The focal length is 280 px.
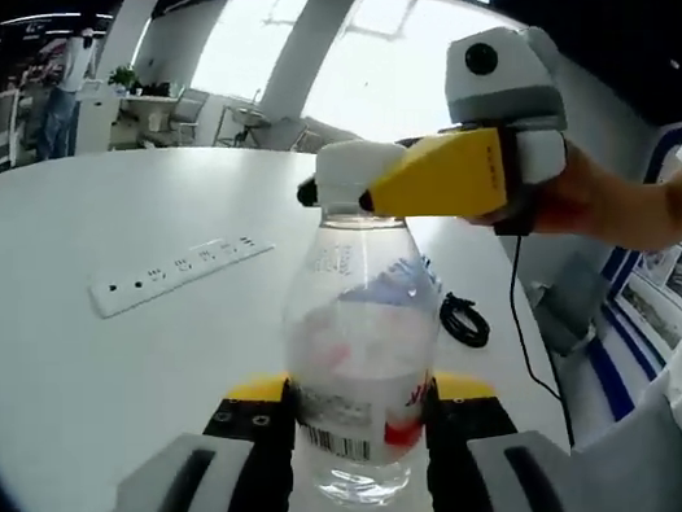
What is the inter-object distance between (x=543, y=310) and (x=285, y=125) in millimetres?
2311

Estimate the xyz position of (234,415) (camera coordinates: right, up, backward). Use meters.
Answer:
(-0.037, -0.054, -0.076)

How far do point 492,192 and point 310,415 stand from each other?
3.91 inches

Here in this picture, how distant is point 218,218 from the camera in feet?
1.483

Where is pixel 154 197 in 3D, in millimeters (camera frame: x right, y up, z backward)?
(-356, 109, -423)

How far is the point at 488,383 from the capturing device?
316mm

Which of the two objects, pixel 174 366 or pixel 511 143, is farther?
pixel 174 366

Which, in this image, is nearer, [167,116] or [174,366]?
[174,366]

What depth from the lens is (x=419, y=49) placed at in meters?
1.945

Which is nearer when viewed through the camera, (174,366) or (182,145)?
(174,366)

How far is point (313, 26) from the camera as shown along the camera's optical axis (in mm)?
2231

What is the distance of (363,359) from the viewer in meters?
0.076

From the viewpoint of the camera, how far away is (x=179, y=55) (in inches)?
125.17

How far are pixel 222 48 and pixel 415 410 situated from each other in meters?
4.487

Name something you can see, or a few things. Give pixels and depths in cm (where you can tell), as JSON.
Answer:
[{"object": "black cable", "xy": [463, 322]}, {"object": "power strip", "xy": [180, 274], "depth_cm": 29.7}]

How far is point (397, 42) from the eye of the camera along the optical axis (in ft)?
6.581

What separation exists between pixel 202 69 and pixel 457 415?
4.709 m

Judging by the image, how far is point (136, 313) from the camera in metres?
0.220
